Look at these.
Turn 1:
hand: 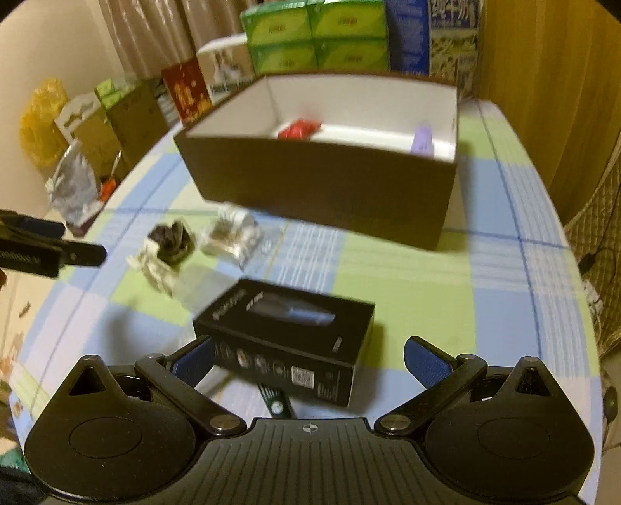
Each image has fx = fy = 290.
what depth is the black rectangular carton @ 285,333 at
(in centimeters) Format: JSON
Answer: {"estimate_cm": 19.8}
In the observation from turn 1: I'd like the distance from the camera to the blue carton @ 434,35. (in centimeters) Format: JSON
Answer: {"estimate_cm": 33.8}
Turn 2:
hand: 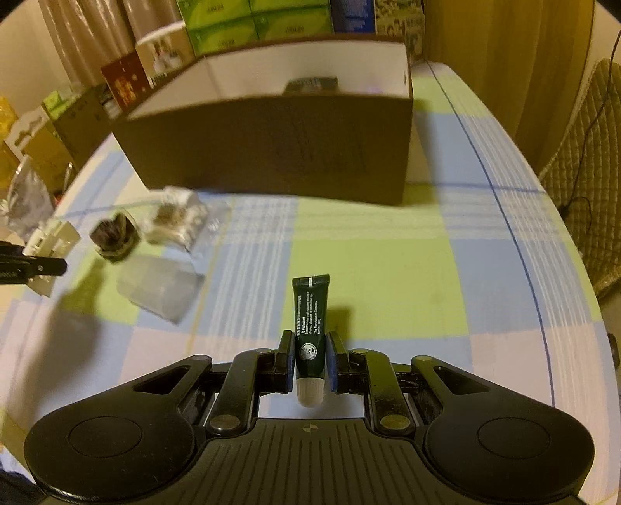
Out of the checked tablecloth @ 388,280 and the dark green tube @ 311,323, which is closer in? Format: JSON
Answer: {"estimate": "dark green tube"}
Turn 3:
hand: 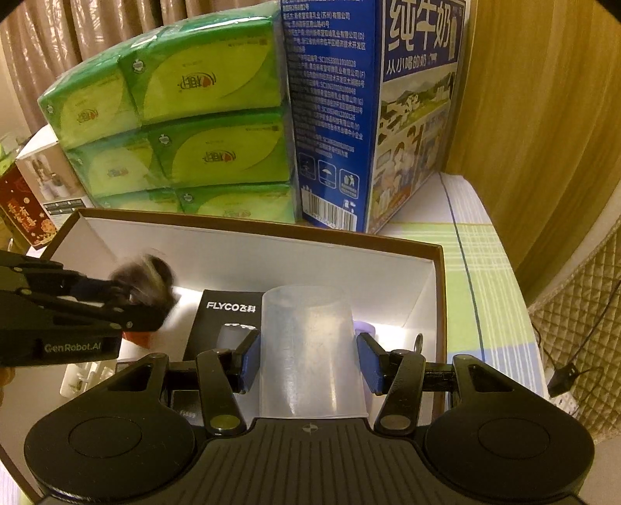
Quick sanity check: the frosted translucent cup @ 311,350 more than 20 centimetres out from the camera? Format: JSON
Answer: {"estimate": false}
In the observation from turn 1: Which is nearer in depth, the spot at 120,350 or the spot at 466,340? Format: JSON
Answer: {"estimate": "spot at 466,340"}
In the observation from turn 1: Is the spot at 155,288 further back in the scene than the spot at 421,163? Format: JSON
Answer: {"estimate": true}
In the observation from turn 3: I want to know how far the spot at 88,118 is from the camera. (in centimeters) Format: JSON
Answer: {"estimate_cm": 19.2}
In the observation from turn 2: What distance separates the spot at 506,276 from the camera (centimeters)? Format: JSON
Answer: {"estimate_cm": 21.4}
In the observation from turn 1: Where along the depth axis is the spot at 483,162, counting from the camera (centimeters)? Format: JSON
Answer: {"estimate_cm": 37.4}
